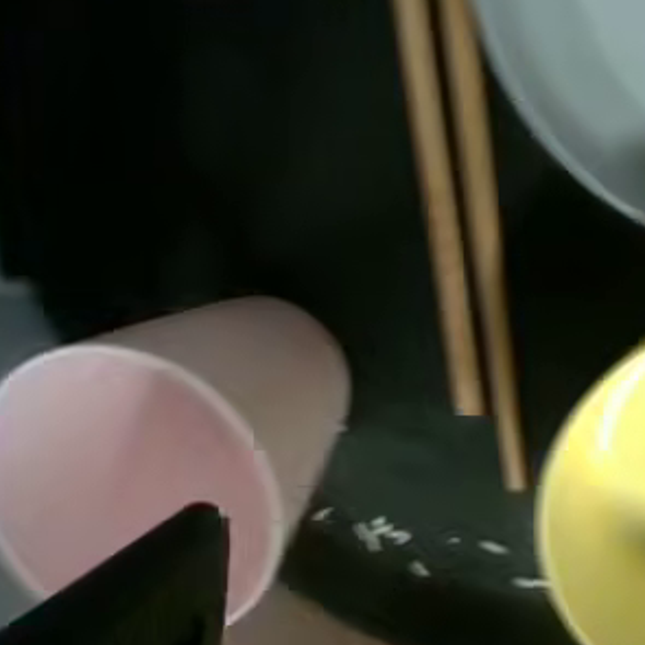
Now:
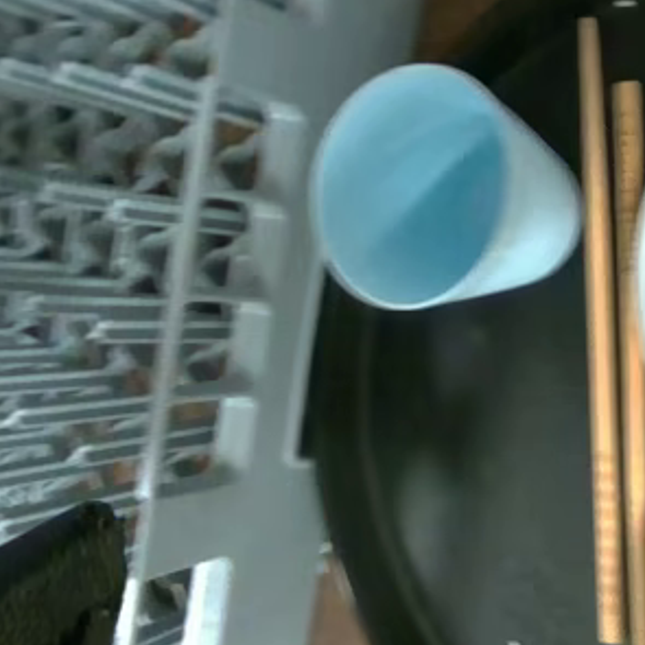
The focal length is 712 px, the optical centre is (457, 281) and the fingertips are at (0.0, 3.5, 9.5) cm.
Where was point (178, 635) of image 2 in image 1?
out of view
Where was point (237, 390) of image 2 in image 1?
out of view
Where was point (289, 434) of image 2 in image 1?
out of view
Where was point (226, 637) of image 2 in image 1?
out of view
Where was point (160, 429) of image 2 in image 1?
out of view
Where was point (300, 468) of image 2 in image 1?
[12, 294]
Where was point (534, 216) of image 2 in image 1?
out of view
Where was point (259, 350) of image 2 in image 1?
out of view
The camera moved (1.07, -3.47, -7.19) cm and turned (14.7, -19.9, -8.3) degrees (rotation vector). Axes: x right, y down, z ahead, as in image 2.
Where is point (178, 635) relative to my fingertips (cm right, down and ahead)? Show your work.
Match in image 1: out of view, so can't triangulate
Depth ≈ 29.6 cm
Right of the camera ≈ -11.7 cm
Down from the camera ≈ 14.9 cm
From the fingertips = (right, down, depth) - fingertips = (-11.7, 14.9, 29.6) - (0.0, 3.5, 9.5) = (-11.7, 11.4, 20.1) cm
Between the fingers? no
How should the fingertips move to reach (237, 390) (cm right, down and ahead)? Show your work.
Match in image 1: out of view, so can't triangulate
Depth ≈ 29.3 cm
Right of the camera = (x - centre x) × depth / focal length = (237 - 457) × 29.3 / 712 = -9.1 cm
Down from the camera = (y - centre y) × depth / focal length = (390 - 281) × 29.3 / 712 = 4.5 cm
From the fingertips = (right, down, depth) - fingertips = (-9.1, 4.5, 29.3) - (0.0, 3.5, 9.5) = (-9.1, 1.0, 19.8) cm
Between the fingers? no
